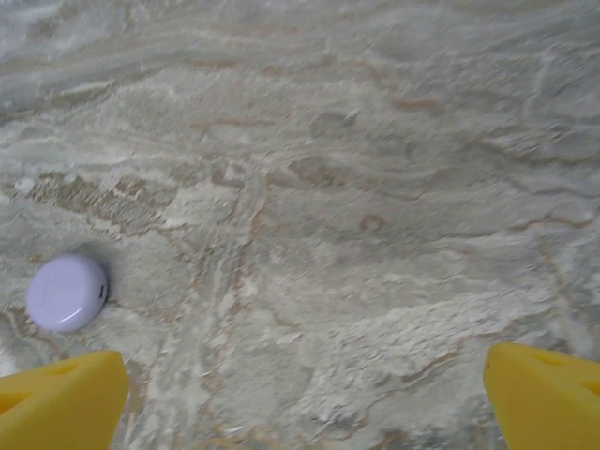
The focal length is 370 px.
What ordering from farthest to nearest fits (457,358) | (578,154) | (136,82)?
(136,82), (578,154), (457,358)

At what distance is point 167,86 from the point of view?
292mm

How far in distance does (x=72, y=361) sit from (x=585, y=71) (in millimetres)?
317

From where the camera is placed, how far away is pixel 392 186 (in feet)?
0.776

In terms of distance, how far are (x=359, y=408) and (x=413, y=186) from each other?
0.136 meters

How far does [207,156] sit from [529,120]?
21.9 cm

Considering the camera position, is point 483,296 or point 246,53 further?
point 246,53

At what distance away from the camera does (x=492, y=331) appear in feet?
0.659

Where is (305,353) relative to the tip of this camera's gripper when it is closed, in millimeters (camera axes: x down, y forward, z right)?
(39, 119, 1)

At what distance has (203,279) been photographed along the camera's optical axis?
9.31 inches

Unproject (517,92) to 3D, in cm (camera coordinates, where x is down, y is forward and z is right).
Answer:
(-8.9, 24.3, 14.5)

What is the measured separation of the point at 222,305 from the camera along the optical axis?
0.752 ft

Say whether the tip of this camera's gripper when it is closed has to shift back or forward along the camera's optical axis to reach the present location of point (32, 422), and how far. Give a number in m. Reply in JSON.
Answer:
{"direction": "back", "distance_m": 0.030}

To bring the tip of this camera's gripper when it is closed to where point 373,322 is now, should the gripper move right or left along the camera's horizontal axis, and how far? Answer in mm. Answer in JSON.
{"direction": "right", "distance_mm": 41}

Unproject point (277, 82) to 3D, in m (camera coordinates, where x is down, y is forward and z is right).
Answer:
(-0.109, 0.277, -0.018)

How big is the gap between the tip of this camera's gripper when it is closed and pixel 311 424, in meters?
0.131

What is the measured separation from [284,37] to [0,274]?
27.7 cm

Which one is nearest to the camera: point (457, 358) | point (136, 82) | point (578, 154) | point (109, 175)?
point (457, 358)

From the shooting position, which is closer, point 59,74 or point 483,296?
point 483,296

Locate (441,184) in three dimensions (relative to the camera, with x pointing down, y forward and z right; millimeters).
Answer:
(-26, 232, 89)

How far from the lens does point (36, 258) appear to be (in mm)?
261

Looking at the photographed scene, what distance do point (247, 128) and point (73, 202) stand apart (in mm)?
142

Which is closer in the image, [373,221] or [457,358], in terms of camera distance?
[457,358]

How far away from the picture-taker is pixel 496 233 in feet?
0.712

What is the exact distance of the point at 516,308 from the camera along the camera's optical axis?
20.2 centimetres

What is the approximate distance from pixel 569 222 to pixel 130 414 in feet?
0.931

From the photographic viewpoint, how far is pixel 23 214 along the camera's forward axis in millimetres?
275
